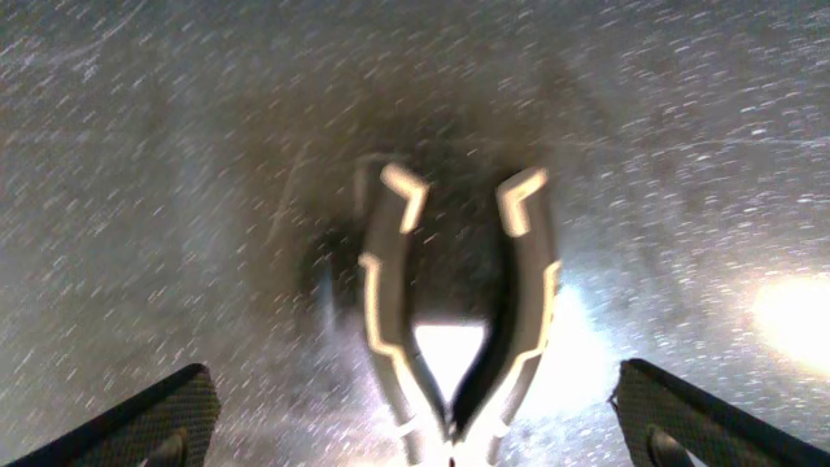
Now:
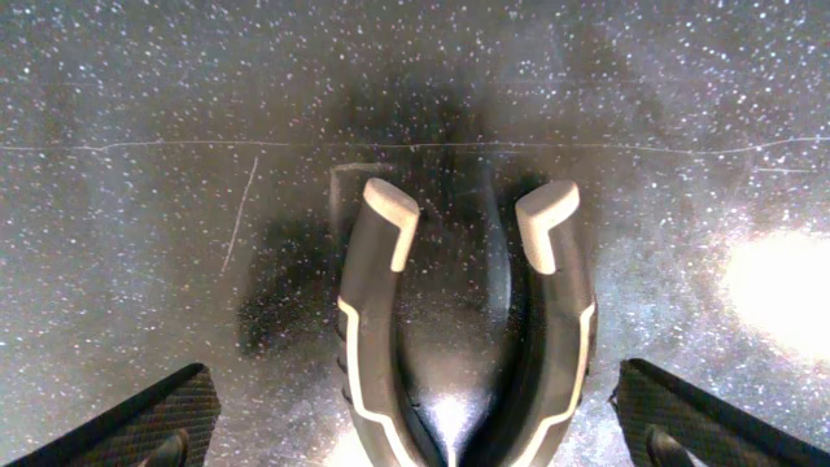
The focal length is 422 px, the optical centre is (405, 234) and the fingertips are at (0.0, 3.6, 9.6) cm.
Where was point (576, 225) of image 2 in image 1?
[541, 199]
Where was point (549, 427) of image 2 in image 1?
[524, 361]
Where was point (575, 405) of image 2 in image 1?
[544, 344]
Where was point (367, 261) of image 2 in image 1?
[384, 225]
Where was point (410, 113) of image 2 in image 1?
[419, 116]
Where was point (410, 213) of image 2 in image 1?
[417, 188]
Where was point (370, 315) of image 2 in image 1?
[386, 267]
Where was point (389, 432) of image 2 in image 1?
[398, 363]
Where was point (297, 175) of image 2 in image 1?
[331, 162]
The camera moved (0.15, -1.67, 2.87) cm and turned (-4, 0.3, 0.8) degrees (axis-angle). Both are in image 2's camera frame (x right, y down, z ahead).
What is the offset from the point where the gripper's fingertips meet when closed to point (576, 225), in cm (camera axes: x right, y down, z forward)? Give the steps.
Same point in image 1: (541, 199)
Lens distortion: small
Corrected for the turn = (541, 199) rotated by (4, -0.3, -0.8) degrees = (539, 167)
Shift in y = 167 - 225 = -58 px
Pixels from centre = 167 - 234 = -67 px
Depth = (focal length * move down - pixels from centre * move ahead) / shift = (422 * (-1.67) - (-67) * 2.87) / (-58) = (-704.74 - (-192.29)) / (-58) = -512.45 / (-58) = 8.8 cm
Right of the camera = (x - centre x) * depth / focal length = (576 - 405) * 8.8 / 422 = 3.6 cm
Down from the camera = (y - centre y) * depth / focal length = (225 - 234) * 8.8 / 422 = -0.2 cm
Offset = (right, down, depth) - fingertips = (3.6, -0.2, 8.8) - (0.0, 3.6, 9.6) = (3.6, -3.8, -0.8) cm
Between the fingers? no
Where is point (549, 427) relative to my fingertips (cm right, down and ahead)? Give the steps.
Same point in image 1: (524, 361)
Lens distortion: small
Corrected for the turn = (524, 361) rotated by (4, -0.3, -0.8) degrees = (521, 328)
Shift in y = 328 - 427 = -99 px
Pixels from centre = 328 - 234 = 94 px
Depth = (focal length * move down - pixels from centre * move ahead) / shift = (422 * (-1.67) - 94 * 2.87) / (-99) = (-704.74 - 269.78) / (-99) = -974.52 / (-99) = 9.8 cm
Right of the camera = (x - centre x) * depth / focal length = (549 - 405) * 9.8 / 422 = 3.3 cm
Down from the camera = (y - centre y) * depth / focal length = (427 - 234) * 9.8 / 422 = 4.5 cm
Offset = (right, down, depth) - fingertips = (3.3, 4.5, 9.8) - (0.0, 3.6, 9.6) = (3.3, 0.9, 0.2) cm
Between the fingers? maybe
